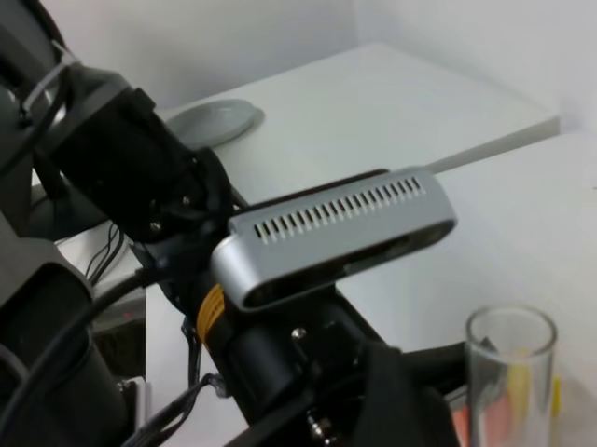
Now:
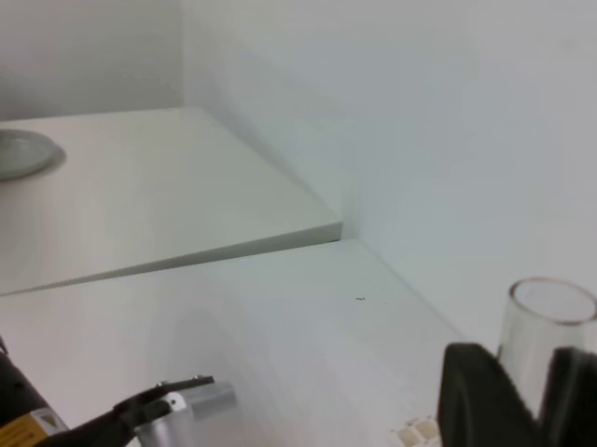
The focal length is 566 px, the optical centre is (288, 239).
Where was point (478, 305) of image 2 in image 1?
out of view
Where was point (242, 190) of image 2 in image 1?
[438, 108]
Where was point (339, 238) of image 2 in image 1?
[558, 132]
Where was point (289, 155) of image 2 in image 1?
[485, 61]
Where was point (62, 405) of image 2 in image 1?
hidden
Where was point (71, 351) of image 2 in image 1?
hidden
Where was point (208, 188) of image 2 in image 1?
[403, 113]
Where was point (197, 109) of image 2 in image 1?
[376, 44]
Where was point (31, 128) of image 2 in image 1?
[230, 98]
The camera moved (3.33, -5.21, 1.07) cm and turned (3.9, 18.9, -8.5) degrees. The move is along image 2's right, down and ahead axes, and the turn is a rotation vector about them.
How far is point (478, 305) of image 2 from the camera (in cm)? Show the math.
Match in image 1: out of view, so can't triangulate
Estimated depth ≈ 65.4 cm
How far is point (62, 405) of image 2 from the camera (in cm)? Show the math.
Match in image 1: hidden, so can't triangulate
Estimated depth ≈ 53.8 cm
